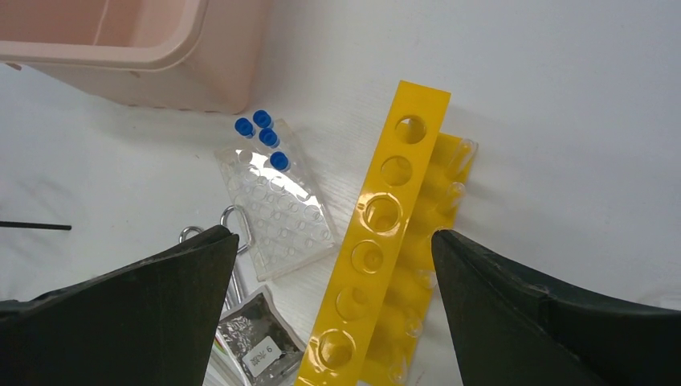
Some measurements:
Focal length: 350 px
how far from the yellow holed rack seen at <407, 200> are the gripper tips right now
4.0 inches.

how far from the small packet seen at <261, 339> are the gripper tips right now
8.1 inches.

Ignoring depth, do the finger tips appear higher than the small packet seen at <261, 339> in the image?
Yes.

